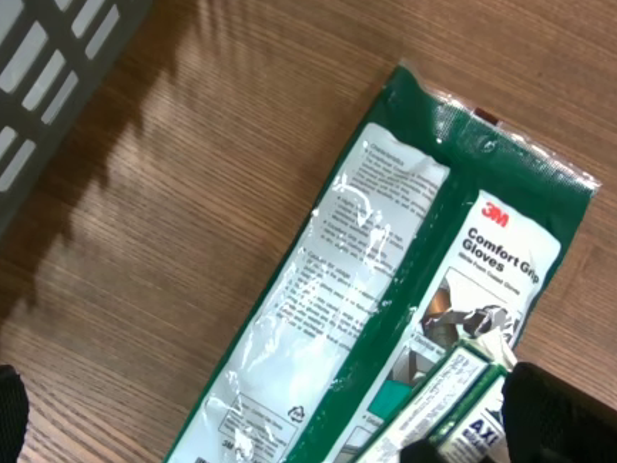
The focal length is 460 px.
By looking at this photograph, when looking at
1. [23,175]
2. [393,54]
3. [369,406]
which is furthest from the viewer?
[393,54]

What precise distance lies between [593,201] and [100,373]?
29.6cm

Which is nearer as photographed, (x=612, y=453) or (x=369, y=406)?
(x=612, y=453)

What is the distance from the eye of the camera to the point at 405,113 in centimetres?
26.6

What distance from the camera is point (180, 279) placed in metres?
0.248

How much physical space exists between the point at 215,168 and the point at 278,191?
0.037 m

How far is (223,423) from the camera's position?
228mm

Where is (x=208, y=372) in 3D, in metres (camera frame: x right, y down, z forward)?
(-0.054, 0.076, 0.246)

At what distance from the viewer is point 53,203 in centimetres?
24.3

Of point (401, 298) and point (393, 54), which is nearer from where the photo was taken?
point (401, 298)

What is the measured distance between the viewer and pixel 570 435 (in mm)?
75

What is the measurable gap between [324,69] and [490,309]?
0.162m

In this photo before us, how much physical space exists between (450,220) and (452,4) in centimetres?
13.4

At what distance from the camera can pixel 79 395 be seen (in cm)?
23.7

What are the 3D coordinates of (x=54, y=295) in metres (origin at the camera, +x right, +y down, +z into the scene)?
(-0.137, 0.035, 0.239)

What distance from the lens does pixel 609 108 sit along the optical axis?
0.951 ft

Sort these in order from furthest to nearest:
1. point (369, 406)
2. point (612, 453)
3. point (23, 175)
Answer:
point (369, 406)
point (23, 175)
point (612, 453)

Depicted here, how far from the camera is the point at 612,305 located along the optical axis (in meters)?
0.278

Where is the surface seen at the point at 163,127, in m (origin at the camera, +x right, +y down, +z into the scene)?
(-0.082, -0.059, 0.254)

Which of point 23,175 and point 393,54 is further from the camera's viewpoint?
point 393,54

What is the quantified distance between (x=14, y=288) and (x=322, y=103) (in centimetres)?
19.9

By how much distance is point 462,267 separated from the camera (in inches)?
9.86

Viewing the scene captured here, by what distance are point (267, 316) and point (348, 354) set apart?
0.147ft
